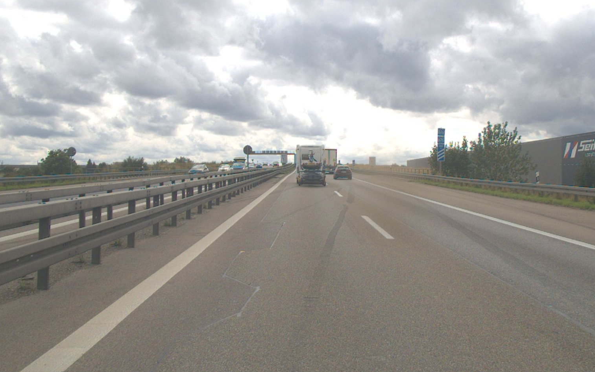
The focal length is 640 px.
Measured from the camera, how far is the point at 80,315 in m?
6.42

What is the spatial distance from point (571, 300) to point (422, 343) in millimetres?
2715

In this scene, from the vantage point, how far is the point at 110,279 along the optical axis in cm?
846

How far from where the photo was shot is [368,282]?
328 inches

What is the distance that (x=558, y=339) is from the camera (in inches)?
220

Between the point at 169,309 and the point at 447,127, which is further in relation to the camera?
the point at 447,127

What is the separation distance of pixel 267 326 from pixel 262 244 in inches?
243

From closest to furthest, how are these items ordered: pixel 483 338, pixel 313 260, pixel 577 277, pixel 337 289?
pixel 483 338, pixel 337 289, pixel 577 277, pixel 313 260

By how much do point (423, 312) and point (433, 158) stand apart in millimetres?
60560

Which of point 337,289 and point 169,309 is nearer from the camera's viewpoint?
point 169,309

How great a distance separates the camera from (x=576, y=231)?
15239mm

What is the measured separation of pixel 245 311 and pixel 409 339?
6.15 feet

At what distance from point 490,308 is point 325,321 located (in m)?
1.96

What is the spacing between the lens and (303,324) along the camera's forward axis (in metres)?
6.14

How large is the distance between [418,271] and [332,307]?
2.66m

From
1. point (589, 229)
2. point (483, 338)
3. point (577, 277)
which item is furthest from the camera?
point (589, 229)

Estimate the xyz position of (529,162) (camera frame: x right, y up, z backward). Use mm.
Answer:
(21938, 2114, -59567)

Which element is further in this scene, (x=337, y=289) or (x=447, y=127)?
(x=447, y=127)

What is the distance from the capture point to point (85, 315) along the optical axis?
251 inches

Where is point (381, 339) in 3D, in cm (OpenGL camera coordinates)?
(73, -127, -556)

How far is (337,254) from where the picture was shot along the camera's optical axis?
1085 centimetres

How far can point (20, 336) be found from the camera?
18.6ft

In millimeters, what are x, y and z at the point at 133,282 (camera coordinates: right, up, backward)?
(-2119, -1186, -8292)
